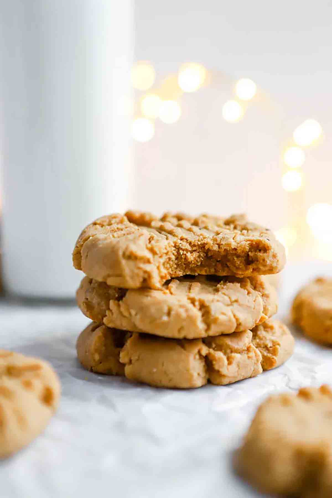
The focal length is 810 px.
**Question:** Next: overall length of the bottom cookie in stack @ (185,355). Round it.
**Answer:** Looks like 6 centimeters.

